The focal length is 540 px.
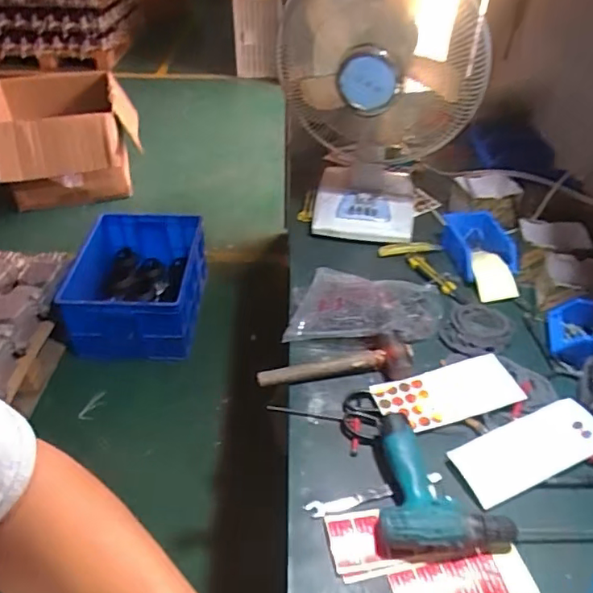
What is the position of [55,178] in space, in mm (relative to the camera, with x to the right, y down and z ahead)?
(-1117, -547, 2478)

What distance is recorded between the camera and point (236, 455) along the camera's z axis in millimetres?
1627

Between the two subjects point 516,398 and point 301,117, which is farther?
point 301,117

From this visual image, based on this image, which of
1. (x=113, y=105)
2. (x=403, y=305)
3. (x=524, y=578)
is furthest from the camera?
(x=113, y=105)

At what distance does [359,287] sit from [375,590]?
1.764 ft

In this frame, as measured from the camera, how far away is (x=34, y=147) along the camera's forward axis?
2415 mm

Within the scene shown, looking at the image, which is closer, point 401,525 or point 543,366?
point 401,525

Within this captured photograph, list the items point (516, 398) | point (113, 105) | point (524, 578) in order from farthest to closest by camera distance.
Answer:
point (113, 105) → point (516, 398) → point (524, 578)

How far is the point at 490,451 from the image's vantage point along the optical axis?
84.0 centimetres

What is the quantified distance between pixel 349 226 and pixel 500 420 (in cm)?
58.1

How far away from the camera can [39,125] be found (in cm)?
241.6

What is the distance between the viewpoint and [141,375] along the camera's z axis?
1878mm

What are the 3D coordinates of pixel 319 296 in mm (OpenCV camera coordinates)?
(47, -1, 1098)

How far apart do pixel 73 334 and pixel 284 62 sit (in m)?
1.207

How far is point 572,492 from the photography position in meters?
0.799

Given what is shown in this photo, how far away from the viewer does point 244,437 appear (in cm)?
165.9

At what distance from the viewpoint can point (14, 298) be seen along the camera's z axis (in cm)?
185.3

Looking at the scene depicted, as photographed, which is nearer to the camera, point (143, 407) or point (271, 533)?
point (271, 533)

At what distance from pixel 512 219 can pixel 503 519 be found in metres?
0.779

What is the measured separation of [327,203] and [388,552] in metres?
0.820

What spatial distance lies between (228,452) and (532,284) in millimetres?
1008

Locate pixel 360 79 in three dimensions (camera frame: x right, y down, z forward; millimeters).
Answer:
(119, -402, 992)

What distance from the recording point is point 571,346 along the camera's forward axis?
0.964 m
